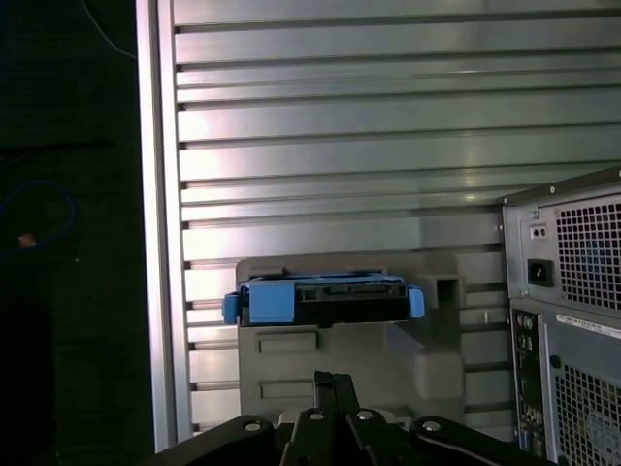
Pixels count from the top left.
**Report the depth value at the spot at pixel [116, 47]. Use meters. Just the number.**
1.223

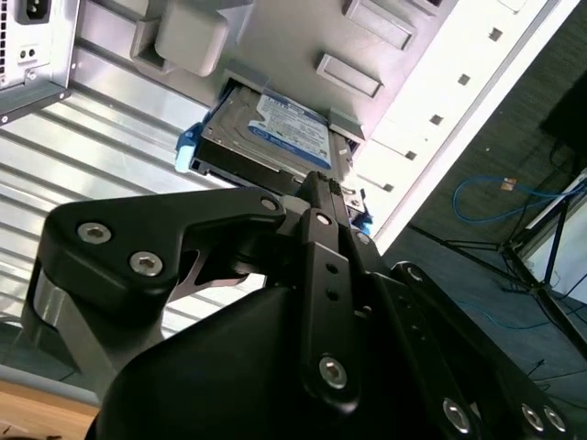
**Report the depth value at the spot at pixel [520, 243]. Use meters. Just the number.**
1.295

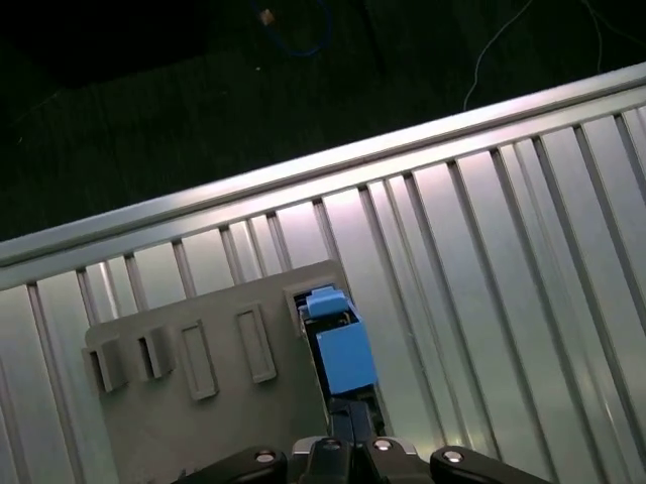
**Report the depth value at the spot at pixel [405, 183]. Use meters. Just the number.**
0.341

